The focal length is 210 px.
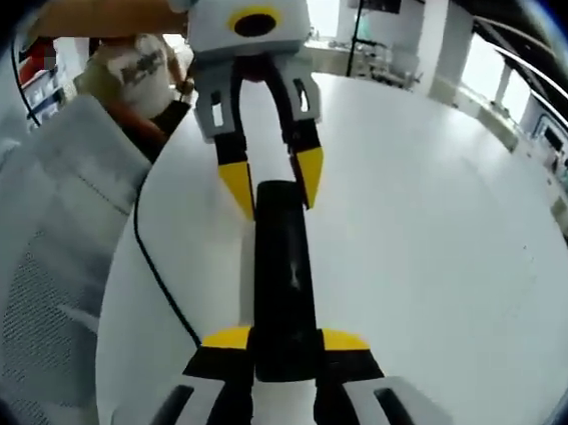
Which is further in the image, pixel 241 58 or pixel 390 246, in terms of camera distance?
pixel 390 246

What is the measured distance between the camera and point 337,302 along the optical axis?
5.77 inches

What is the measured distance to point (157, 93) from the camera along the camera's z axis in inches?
27.47

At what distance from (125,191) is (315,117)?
0.252m

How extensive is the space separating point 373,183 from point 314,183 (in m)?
0.114

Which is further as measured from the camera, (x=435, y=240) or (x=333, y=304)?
(x=435, y=240)

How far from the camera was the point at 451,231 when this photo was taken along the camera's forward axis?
0.633 feet

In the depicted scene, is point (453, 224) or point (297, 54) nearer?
point (297, 54)

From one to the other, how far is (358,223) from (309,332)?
124 mm

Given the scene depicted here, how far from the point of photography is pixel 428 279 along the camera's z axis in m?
0.156

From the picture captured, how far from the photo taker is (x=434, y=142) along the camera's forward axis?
0.332 meters

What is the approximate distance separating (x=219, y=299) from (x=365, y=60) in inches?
92.69

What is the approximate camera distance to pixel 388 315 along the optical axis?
13.8 centimetres

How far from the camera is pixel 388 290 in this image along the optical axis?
152 mm

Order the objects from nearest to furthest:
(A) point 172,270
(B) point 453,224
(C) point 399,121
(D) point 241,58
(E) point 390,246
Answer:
1. (D) point 241,58
2. (A) point 172,270
3. (E) point 390,246
4. (B) point 453,224
5. (C) point 399,121

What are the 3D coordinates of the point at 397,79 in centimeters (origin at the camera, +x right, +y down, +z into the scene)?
(146.9, -177.2, 208.5)

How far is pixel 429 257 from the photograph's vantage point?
171 millimetres

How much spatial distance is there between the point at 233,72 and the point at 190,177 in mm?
143

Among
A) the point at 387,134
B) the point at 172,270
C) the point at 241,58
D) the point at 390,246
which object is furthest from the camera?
the point at 387,134

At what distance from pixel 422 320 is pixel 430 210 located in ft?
0.448

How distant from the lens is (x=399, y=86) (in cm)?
213.6

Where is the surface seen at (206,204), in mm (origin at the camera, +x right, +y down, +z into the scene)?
(-78, -9, 206)

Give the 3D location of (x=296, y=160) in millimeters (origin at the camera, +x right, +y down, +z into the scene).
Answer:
(9, -38, 153)
